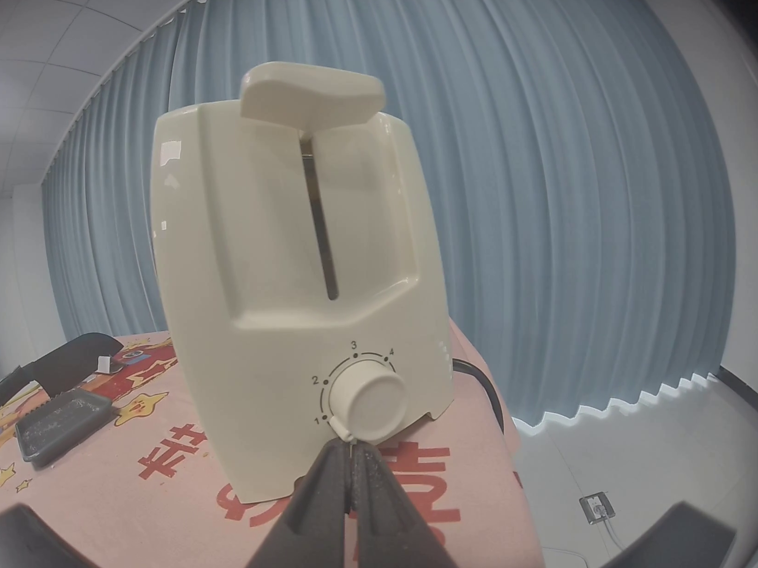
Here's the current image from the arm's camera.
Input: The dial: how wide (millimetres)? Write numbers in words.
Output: Thirty millimetres.
